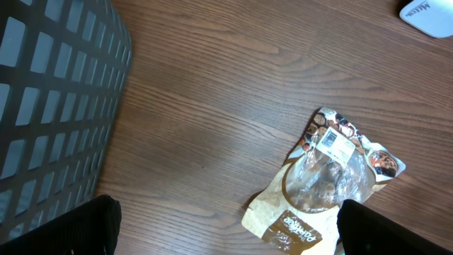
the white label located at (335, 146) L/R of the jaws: Right
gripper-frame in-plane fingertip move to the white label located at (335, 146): Right: 16.3 cm and down: 10.4 cm
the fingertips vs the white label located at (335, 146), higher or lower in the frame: Lower
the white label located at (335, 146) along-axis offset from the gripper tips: 22.8 cm
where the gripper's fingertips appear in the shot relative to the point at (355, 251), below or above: Above
